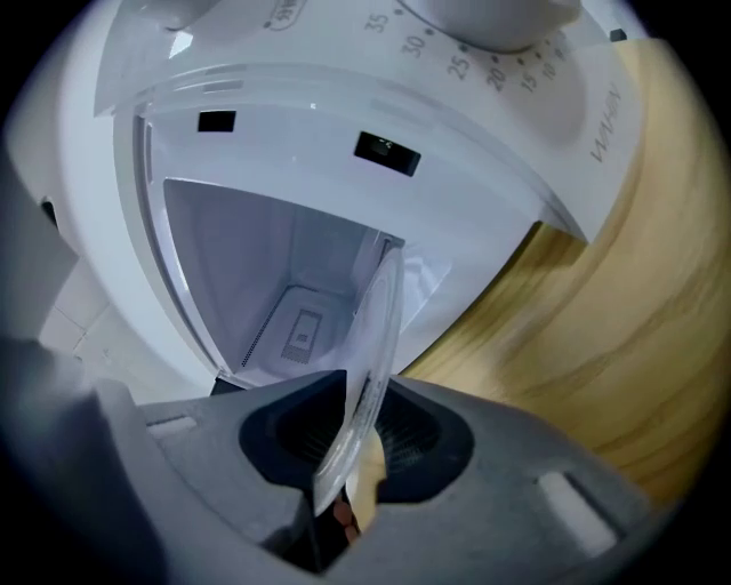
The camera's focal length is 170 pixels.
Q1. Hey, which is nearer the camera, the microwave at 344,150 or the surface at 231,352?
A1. The microwave at 344,150.

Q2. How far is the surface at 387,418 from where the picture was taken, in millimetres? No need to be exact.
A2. 84 mm.

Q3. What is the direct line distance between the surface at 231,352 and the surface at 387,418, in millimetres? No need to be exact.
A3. 239 mm.

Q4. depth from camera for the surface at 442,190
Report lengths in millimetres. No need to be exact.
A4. 63 mm.

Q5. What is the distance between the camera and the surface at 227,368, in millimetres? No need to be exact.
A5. 206 mm.

